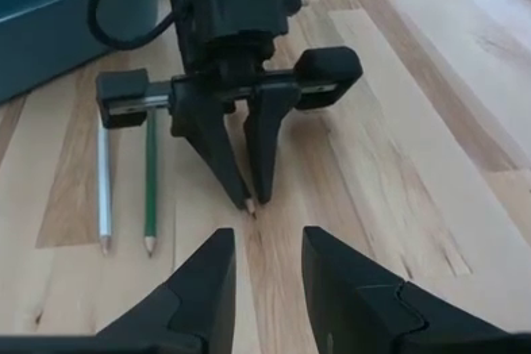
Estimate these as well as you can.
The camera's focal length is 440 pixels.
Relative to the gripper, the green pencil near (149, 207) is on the left.
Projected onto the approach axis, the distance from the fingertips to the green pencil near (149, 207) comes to 173mm.
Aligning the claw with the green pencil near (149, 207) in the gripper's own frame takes 64mm left and 74mm down.
